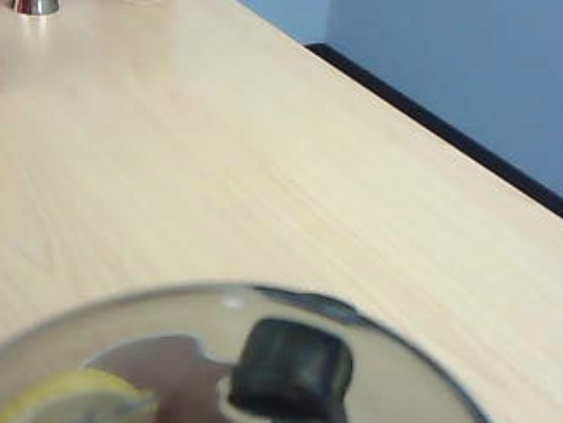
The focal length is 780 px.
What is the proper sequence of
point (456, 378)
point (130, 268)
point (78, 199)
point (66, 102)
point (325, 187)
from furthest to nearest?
1. point (66, 102)
2. point (325, 187)
3. point (78, 199)
4. point (130, 268)
5. point (456, 378)

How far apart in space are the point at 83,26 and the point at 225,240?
1.249ft

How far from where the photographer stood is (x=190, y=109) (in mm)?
708

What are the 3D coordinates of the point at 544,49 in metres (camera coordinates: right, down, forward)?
(0.618, -0.381, 1.817)

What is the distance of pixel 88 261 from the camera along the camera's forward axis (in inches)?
20.60

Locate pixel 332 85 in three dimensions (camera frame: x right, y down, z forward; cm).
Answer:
(5.1, -12.7, 78.2)

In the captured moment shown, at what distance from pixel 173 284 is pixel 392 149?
265 mm

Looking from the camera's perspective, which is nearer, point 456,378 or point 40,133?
point 456,378

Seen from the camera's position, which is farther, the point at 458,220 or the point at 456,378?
the point at 458,220

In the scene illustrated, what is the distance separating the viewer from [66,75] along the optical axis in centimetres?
73.3

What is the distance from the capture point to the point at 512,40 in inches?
74.46

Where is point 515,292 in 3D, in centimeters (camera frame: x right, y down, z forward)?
(16.4, 5.7, 54.8)

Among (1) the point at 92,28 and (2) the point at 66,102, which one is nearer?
(2) the point at 66,102

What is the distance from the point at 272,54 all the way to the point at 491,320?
0.417m

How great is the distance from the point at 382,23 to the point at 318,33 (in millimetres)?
285

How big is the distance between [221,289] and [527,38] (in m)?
1.555

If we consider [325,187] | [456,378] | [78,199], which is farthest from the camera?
[325,187]

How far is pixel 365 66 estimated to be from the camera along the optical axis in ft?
7.916

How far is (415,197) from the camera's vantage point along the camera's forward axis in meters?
0.632

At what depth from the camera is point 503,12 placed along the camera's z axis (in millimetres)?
1892

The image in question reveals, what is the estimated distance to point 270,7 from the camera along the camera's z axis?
7.725 ft

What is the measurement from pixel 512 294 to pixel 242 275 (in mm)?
188

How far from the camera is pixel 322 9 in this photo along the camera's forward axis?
8.121ft
